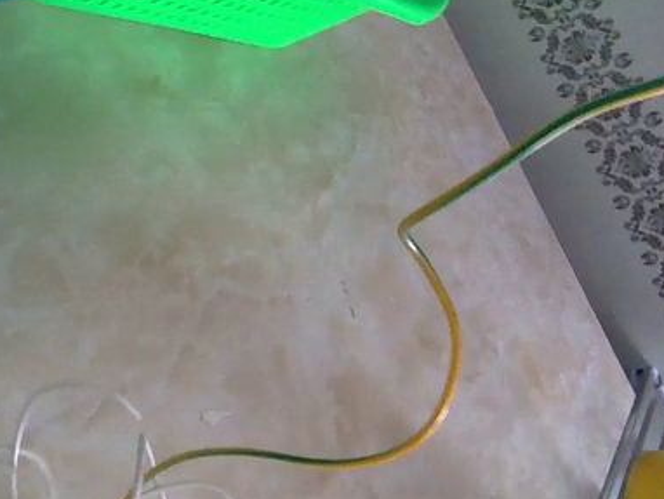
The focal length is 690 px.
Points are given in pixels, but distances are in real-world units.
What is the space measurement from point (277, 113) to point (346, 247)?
0.084m

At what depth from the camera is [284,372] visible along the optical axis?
31.2cm

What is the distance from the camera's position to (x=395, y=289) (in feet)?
1.325

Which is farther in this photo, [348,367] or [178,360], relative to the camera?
[348,367]

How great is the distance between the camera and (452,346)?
1.381 ft

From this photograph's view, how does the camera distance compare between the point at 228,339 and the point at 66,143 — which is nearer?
the point at 66,143

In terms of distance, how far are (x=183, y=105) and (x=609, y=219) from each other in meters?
0.492

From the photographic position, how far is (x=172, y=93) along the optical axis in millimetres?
320

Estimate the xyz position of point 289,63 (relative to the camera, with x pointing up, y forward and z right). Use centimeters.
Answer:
(11.1, 40.3, -2.5)

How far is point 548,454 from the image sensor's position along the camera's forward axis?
0.472 meters

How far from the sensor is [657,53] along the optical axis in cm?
61.5

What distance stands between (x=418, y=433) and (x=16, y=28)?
27.4 cm

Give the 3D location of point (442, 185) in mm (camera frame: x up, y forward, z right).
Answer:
(46, 497, 79)

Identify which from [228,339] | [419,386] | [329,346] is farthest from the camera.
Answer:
[419,386]

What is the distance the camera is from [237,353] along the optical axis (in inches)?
11.59

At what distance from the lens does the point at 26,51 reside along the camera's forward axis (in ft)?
0.867

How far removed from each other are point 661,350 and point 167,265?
1.868 feet

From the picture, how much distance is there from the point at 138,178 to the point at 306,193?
0.363 ft

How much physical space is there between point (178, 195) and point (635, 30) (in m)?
0.496

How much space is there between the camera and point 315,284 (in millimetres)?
351

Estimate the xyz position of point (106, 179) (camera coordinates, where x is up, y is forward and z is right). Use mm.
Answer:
(28, 273, -92)

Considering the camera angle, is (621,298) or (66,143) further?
(621,298)

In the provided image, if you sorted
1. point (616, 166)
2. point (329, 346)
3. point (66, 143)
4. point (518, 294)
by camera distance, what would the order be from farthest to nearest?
point (616, 166) → point (518, 294) → point (329, 346) → point (66, 143)
